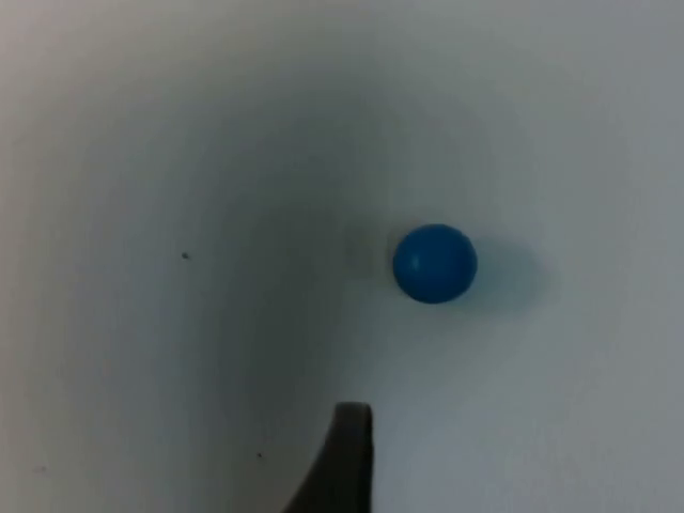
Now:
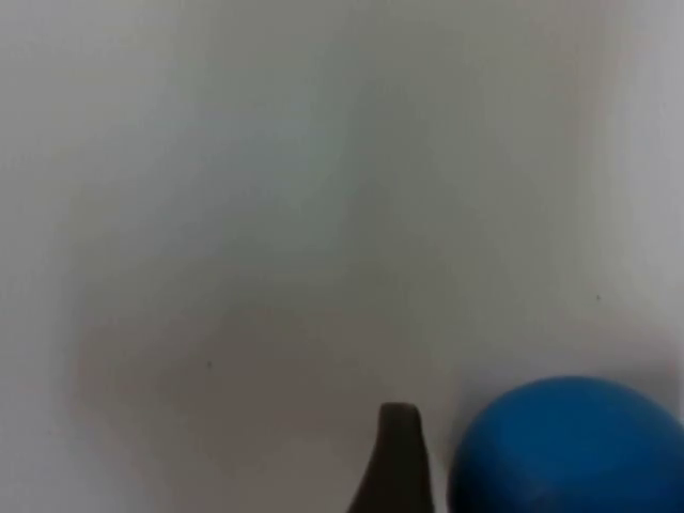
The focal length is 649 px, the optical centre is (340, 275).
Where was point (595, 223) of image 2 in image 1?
[448, 179]
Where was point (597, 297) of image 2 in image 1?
[453, 206]
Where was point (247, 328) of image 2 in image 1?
[324, 227]
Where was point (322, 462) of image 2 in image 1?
[355, 278]
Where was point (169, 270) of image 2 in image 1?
[295, 207]
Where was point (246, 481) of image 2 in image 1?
[325, 288]
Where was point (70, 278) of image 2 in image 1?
[258, 212]
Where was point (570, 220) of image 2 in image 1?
[439, 179]
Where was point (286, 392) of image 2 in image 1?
[340, 251]
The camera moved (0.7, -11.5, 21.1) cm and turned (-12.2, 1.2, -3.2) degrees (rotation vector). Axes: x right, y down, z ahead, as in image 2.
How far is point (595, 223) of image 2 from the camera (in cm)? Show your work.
Same point in image 1: (448, 179)
Lens distortion: small
Without the rotation = (448, 179) rotated by (12.2, -1.2, 3.2) degrees = (449, 38)
Parallax in y = 38 - 223 = -185 px
Pixels from centre = 38 - 275 = -237 px
Depth = (focal length * move down - pixels from centre * move ahead) / parallax = (649 * (-11.5) - (-237) * 21.1) / (-185) = (-7463.5 - (-5000.7)) / (-185) = -2462.8 / (-185) = 13.3 cm
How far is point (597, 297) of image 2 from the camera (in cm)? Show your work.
Same point in image 1: (453, 206)
Lens distortion: small
Without the rotation = (453, 206) rotated by (12.2, -1.2, 3.2) degrees = (452, 68)
Parallax in y = 68 - 297 = -229 px
Pixels from centre = 68 - 275 = -207 px
Depth = (focal length * move down - pixels from centre * move ahead) / parallax = (649 * (-11.5) - (-207) * 21.1) / (-229) = (-7463.5 - (-4367.7)) / (-229) = -3095.8 / (-229) = 13.5 cm
